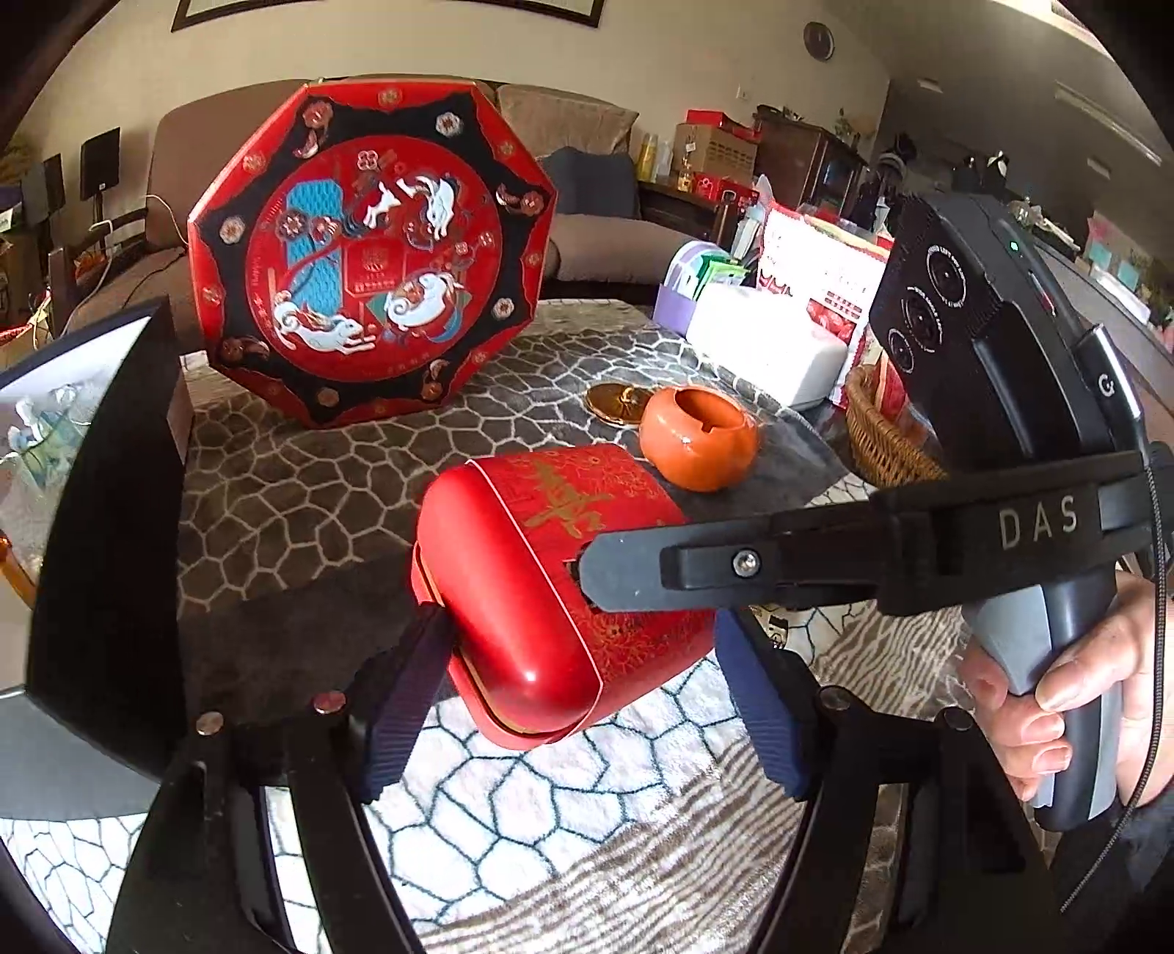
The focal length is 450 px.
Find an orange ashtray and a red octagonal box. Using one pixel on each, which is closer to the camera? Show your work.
Orange ashtray: at (698, 439), depth ≈ 29.9 cm
Red octagonal box: at (375, 249), depth ≈ 23.9 cm
Compare the depths: 23.9 < 29.9
Closer to the camera: red octagonal box
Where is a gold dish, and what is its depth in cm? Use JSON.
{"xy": [617, 403], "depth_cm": 38.8}
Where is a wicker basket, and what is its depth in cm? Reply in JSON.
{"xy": [881, 432], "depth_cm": 35.2}
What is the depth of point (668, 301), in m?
0.57
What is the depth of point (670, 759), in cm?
18.4
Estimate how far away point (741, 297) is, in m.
0.47
